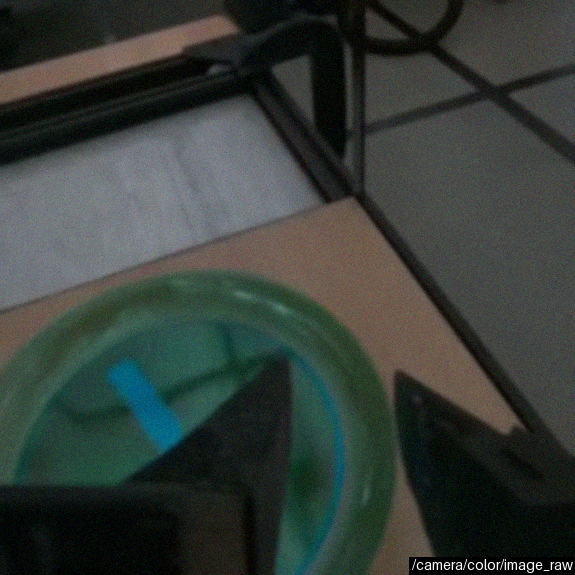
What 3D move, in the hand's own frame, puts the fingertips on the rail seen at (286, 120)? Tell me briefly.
1.0 centimetres left, 3.9 centimetres up and 30.8 centimetres forward, relative to the hand.

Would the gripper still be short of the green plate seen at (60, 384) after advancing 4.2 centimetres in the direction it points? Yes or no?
Yes.

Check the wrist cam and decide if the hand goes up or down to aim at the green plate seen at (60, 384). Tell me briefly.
It's down.

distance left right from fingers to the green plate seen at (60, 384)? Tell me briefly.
About 9.7 centimetres left, I think.

